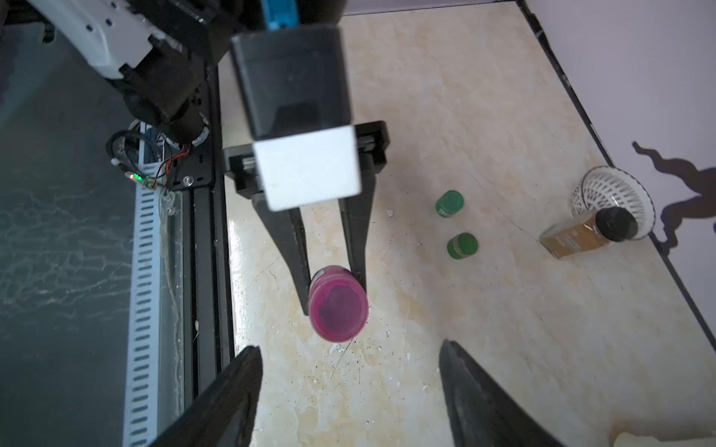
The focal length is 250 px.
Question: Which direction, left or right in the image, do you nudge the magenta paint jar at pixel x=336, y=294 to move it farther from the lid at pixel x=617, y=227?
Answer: left

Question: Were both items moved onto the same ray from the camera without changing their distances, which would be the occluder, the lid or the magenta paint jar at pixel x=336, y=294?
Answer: the magenta paint jar

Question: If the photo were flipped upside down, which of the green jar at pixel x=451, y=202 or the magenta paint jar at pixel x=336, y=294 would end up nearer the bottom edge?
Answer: the green jar

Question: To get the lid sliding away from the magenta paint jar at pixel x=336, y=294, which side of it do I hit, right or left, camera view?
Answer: left

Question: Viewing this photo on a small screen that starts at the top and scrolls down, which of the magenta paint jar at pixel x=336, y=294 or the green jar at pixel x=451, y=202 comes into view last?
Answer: the magenta paint jar

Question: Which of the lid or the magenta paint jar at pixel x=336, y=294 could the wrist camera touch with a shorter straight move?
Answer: the magenta paint jar

